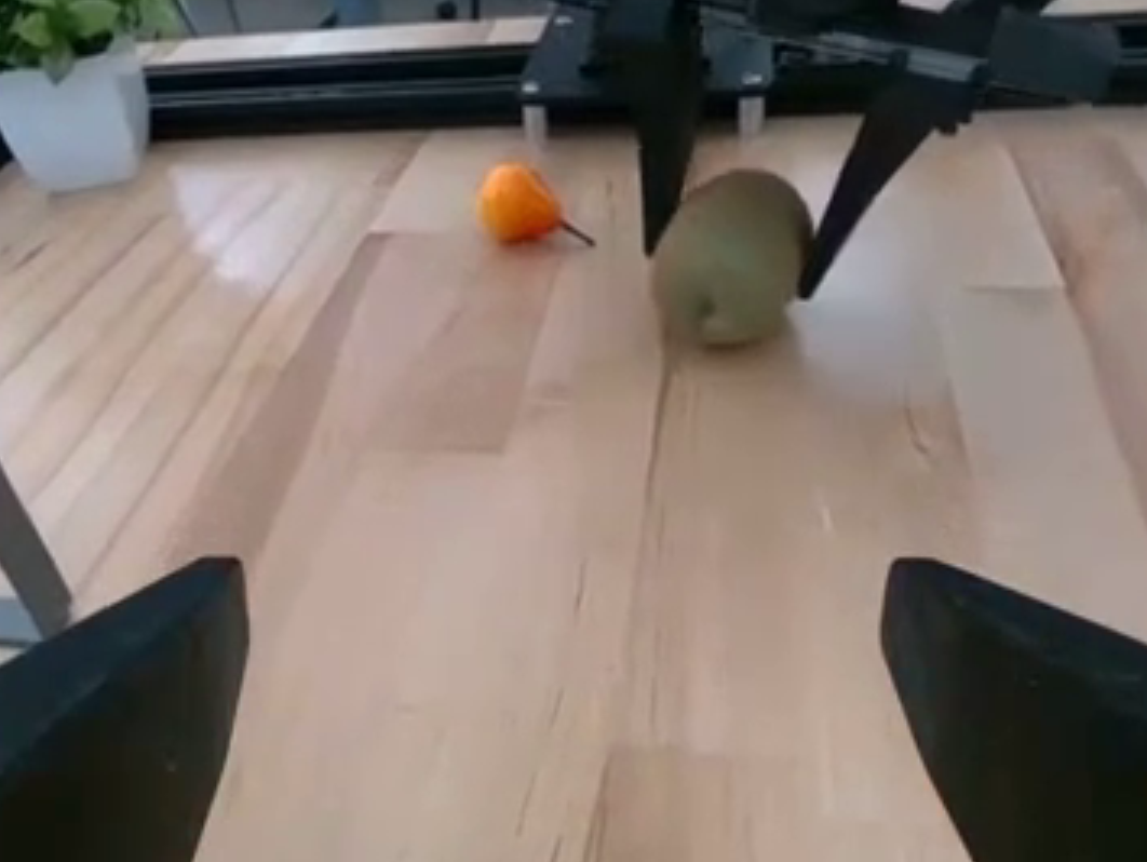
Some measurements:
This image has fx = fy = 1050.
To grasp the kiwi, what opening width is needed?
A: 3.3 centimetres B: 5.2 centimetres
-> B
